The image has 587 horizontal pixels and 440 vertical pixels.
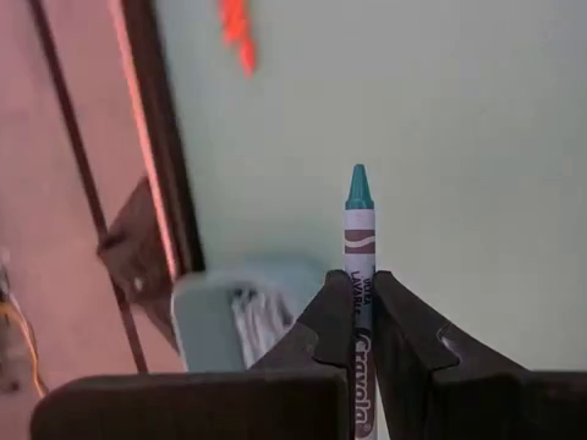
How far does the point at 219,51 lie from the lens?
0.855ft

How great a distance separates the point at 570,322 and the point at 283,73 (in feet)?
0.692

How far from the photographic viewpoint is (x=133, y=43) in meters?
0.282

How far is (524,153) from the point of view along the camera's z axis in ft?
0.612

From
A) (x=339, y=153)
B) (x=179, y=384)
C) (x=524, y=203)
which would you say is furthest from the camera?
(x=339, y=153)

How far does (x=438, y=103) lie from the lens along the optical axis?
0.201 m

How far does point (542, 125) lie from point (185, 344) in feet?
0.849

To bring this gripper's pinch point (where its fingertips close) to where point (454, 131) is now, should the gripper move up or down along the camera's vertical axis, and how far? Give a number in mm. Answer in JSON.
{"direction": "up", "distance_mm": 67}

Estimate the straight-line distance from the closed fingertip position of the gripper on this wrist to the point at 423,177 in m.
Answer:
0.125

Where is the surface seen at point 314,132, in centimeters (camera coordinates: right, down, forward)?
(1.3, -5.2, 23.8)

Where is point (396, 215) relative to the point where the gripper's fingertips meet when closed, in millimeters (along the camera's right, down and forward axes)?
(41, -23, 116)

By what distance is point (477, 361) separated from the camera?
0.058 m

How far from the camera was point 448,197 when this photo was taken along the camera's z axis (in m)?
0.208

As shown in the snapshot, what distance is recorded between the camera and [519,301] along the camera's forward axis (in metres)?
0.201

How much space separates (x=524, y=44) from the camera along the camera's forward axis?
0.585 feet

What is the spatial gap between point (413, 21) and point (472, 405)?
8.02 inches

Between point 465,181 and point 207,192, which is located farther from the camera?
point 207,192

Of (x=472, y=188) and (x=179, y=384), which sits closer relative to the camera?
(x=179, y=384)

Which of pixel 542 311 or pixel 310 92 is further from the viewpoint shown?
pixel 310 92

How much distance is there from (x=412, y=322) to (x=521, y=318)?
16.7 cm

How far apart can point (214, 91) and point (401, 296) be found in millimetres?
222

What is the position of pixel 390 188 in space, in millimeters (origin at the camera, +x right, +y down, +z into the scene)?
(56, -18, 223)

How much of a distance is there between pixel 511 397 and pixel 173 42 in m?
0.298

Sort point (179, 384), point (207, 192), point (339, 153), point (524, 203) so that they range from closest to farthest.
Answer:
point (179, 384)
point (524, 203)
point (339, 153)
point (207, 192)

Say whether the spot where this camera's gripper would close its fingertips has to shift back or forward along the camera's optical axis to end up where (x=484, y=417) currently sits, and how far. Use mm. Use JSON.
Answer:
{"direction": "back", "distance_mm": 68}

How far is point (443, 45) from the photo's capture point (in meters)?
0.195

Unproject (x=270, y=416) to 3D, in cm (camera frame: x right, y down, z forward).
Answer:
(-0.2, 1.8, 3.6)
